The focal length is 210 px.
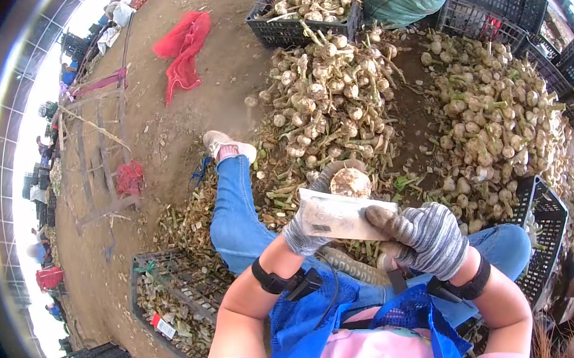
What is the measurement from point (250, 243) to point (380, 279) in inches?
13.63

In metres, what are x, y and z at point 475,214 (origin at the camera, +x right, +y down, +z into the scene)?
(0.668, 0.122, 0.526)

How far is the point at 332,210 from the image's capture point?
0.223 m

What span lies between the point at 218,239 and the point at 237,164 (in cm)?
28.7

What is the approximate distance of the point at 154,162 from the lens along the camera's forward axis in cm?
102.3

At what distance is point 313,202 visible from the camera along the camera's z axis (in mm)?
222

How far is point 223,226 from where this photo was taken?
49.2cm

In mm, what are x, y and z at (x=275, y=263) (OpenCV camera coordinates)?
(-17, 115, 274)

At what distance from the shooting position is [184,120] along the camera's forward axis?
3.265 feet

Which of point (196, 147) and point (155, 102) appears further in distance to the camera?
point (155, 102)

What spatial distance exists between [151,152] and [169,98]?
32.9cm

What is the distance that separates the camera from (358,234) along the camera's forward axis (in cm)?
22.0

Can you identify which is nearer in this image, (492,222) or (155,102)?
(492,222)

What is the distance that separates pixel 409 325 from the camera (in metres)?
0.268

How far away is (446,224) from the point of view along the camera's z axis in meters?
0.198

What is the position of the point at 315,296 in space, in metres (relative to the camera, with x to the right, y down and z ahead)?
(0.054, 0.244, 0.388)

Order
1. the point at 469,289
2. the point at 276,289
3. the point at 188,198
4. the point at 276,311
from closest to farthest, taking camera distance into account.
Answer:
the point at 469,289 → the point at 276,289 → the point at 276,311 → the point at 188,198

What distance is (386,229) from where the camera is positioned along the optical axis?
8.43 inches

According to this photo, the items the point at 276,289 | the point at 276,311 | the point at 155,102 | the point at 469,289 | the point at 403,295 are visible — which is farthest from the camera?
the point at 155,102

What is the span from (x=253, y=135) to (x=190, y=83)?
58.5 cm

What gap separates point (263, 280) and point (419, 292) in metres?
0.295

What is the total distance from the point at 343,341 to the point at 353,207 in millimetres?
177

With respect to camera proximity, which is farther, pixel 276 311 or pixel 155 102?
pixel 155 102
